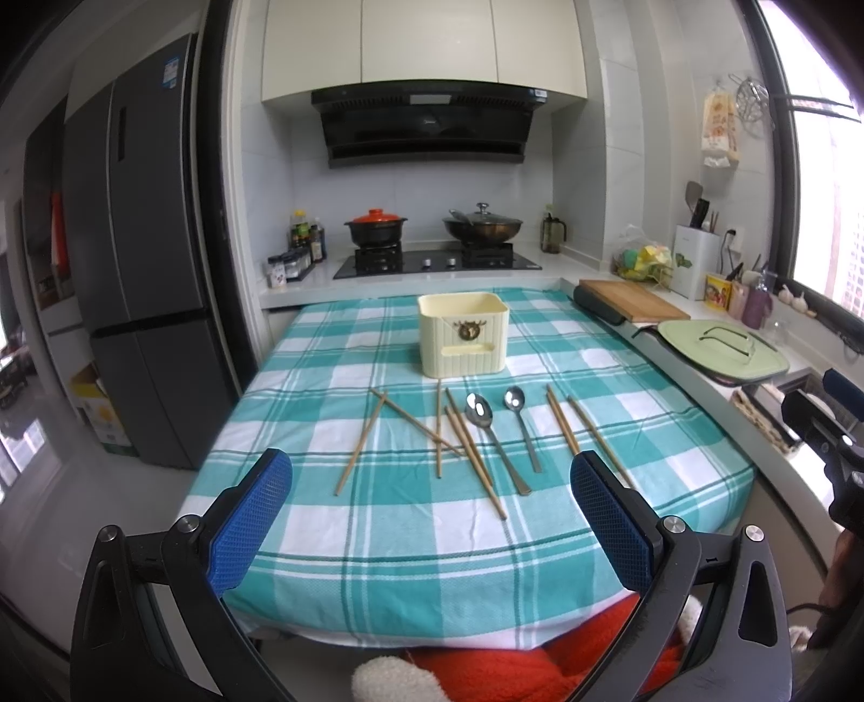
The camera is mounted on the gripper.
- the cream utensil holder span across: 15.7cm
- the smaller spoon at pixel (514, 398) depth estimate: 53.2cm
- viewer distance to the grey fridge: 100.0cm
